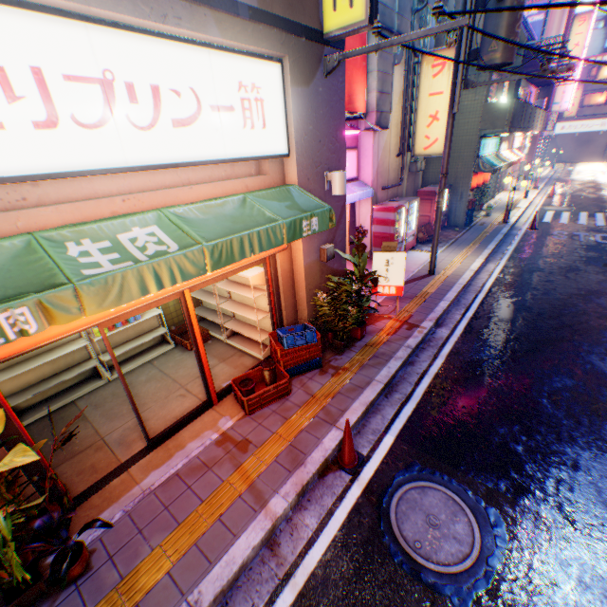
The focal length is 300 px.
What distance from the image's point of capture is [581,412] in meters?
5.17

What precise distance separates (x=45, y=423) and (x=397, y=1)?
13635mm

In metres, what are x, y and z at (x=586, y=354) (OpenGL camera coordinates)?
(6.06, -1.09, -6.49)

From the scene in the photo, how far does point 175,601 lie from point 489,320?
831 cm

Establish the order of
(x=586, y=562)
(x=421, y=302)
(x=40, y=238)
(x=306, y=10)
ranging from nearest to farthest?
(x=40, y=238), (x=586, y=562), (x=306, y=10), (x=421, y=302)

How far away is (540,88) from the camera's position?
2433 cm

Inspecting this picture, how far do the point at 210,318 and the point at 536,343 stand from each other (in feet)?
25.4

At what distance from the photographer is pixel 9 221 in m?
2.89

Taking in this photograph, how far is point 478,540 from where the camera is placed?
363cm

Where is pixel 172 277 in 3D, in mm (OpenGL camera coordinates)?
(-1392, 276, -3217)

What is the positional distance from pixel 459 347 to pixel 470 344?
312mm

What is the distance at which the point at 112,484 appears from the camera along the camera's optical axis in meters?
4.37

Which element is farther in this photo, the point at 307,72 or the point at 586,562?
the point at 307,72

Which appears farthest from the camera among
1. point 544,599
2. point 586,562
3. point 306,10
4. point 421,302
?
point 421,302

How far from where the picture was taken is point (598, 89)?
41125mm

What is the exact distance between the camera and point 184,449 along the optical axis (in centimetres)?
482

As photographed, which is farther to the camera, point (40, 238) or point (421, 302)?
point (421, 302)

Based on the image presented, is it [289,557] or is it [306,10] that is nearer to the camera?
[289,557]

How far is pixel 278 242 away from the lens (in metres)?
4.33

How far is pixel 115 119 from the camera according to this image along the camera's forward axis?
10.5ft

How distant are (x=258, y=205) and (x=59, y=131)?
2325mm

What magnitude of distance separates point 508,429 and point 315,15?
24.1 ft

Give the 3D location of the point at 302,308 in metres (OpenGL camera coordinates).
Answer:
(-0.03, -0.11, -6.63)
